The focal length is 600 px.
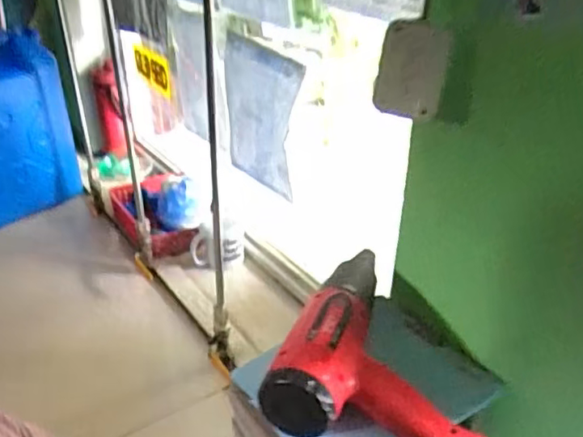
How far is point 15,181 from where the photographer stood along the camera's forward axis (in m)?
1.301

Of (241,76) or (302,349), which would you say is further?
(241,76)

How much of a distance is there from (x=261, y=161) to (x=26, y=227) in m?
0.625

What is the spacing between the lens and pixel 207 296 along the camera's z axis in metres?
1.157

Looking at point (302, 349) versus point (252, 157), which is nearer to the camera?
point (302, 349)

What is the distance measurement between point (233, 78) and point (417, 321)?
65.3 cm

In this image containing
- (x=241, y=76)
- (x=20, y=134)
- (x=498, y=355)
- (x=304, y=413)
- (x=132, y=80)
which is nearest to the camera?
(x=304, y=413)

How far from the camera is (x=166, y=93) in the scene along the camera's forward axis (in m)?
1.456

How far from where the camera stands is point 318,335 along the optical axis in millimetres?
569

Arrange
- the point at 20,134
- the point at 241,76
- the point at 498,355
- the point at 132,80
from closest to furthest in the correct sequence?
the point at 498,355
the point at 241,76
the point at 20,134
the point at 132,80

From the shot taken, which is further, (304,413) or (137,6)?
(137,6)

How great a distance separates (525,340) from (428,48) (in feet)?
1.081

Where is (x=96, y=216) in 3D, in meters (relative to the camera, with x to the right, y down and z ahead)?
(-0.467, -0.006, 1.393)

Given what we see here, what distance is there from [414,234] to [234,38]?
0.555 m

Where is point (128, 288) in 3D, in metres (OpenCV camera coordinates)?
(-0.326, 0.141, 1.168)

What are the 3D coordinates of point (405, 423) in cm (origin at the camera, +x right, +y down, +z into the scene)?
(10.3, 18.8, 55.0)

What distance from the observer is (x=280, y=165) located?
3.626ft

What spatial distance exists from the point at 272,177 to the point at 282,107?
0.540 ft

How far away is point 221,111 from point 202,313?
42.8cm

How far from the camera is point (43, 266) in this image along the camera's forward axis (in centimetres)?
131.1

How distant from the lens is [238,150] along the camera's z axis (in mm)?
1230

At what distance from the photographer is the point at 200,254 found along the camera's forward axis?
4.226ft

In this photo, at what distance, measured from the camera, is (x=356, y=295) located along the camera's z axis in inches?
24.95
